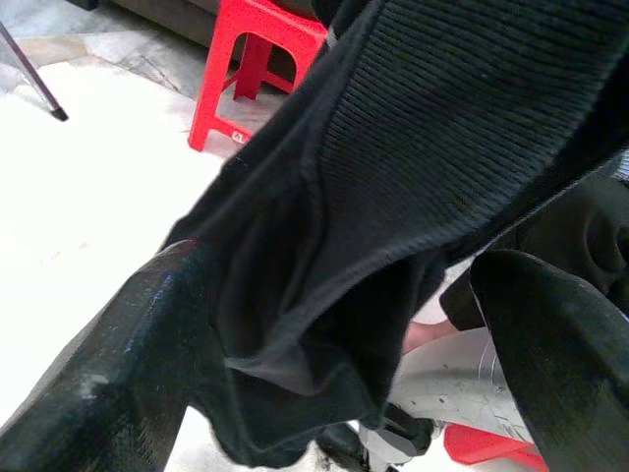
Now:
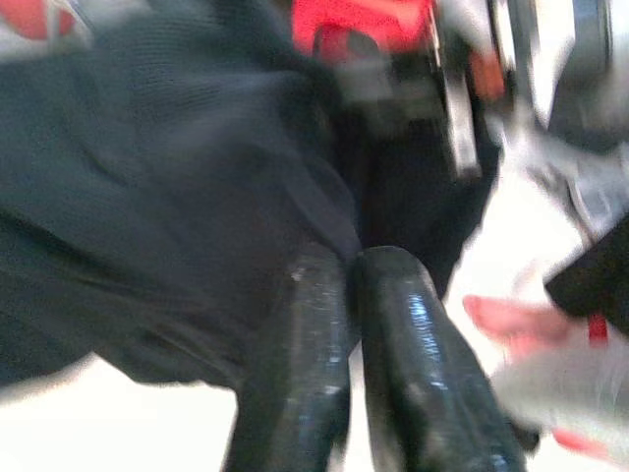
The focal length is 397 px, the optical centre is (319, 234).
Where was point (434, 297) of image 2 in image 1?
on the gripper
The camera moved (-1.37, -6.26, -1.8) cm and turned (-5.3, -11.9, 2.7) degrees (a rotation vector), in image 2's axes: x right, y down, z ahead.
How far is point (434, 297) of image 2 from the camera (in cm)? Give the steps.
In image 1: it moves with the camera, so can't triangulate
Depth ≈ 7.0 cm
